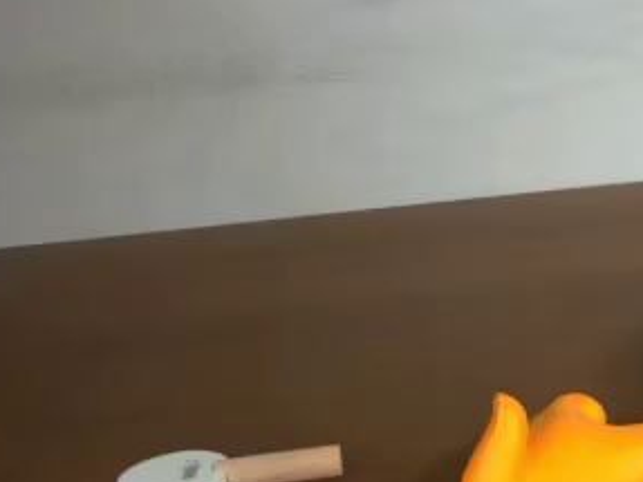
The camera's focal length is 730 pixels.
- Please report the distance between the lens and the point at (243, 149).
(a) 0.37 m (b) 0.63 m
- (b)
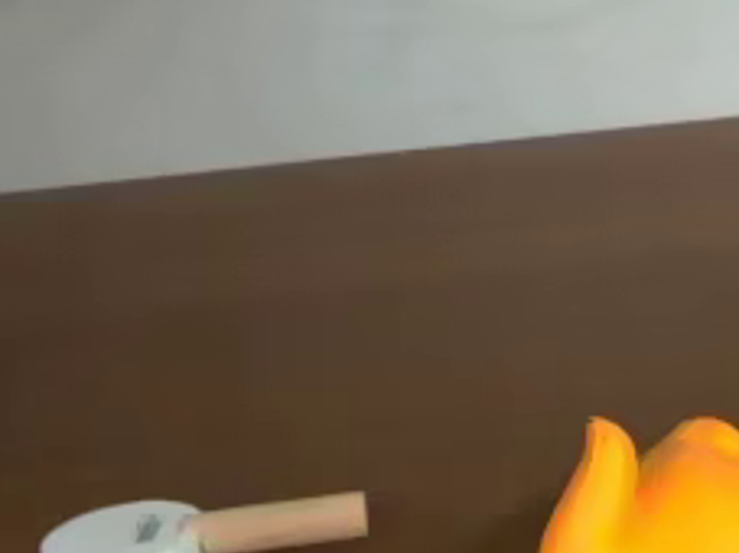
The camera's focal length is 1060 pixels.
- Please report the distance between the lens and the point at (561, 24).
(a) 1.22 m (b) 0.84 m (c) 0.58 m (d) 0.40 m
- (c)
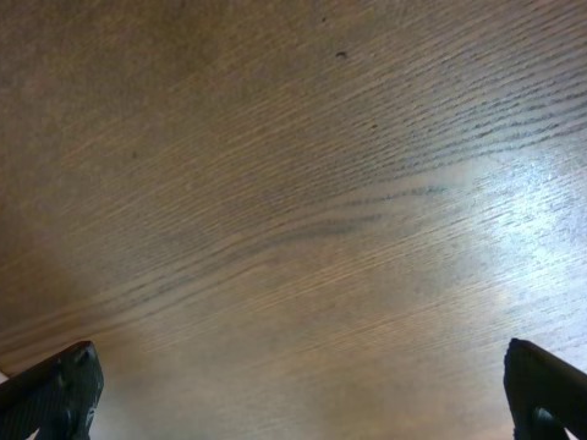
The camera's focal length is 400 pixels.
- Please report the distance between the lens and the point at (70, 301).
(a) 0.15 m (b) 0.24 m
- (b)
